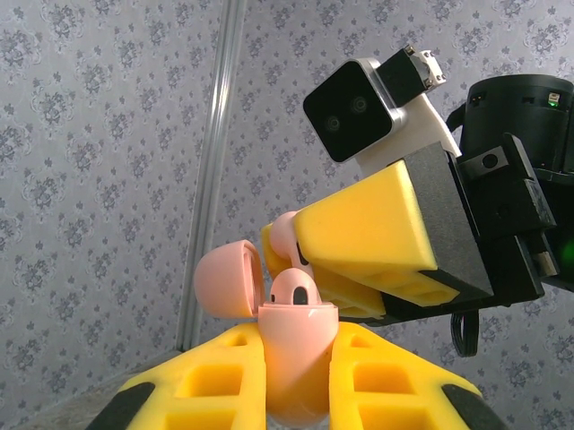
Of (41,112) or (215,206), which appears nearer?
(41,112)

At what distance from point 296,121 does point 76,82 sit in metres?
0.429

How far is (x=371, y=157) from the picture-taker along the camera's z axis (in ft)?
0.642

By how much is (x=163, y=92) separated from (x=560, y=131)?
2.301ft

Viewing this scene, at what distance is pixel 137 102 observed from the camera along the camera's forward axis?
26.37 inches

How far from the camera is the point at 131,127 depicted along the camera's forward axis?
666 mm

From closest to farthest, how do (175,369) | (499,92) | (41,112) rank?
1. (175,369)
2. (499,92)
3. (41,112)

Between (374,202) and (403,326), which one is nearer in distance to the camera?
(374,202)

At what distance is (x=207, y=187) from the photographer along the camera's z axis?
2.838ft

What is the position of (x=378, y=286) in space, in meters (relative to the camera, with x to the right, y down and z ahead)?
(0.029, 0.024, 0.117)

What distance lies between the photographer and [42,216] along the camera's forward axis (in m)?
0.543

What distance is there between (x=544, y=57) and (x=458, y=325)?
64.3 cm

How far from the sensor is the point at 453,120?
23.8cm

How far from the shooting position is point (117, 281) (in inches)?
27.31

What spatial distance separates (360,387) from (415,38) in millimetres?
770

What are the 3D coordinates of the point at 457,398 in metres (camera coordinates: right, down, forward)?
(0.028, 0.031, 0.059)

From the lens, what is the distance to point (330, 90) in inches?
6.94

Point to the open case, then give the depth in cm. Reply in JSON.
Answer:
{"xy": [296, 340], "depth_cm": 7.9}
